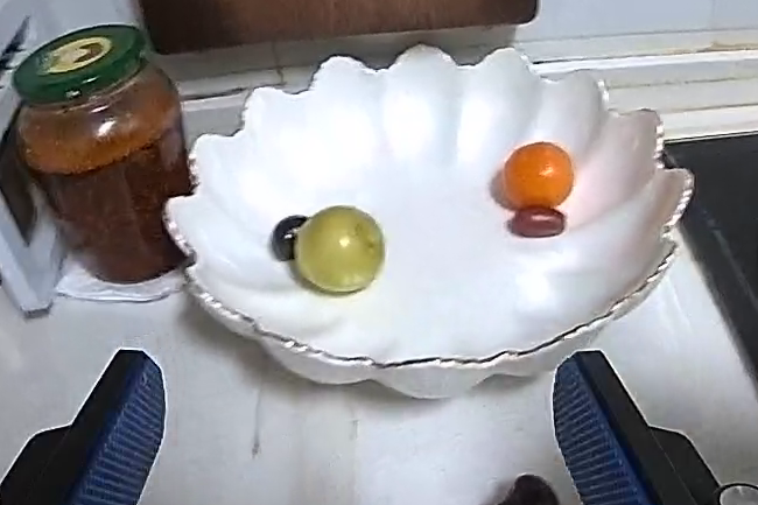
For someone behind the camera facing the same way, is the orange fruit near (533, 175) on their left-hand side? No
Measuring horizontal pixel position from the image's left edge, is the orange fruit near (533, 175) nearer to that edge than the green round fruit near (338, 249)? No
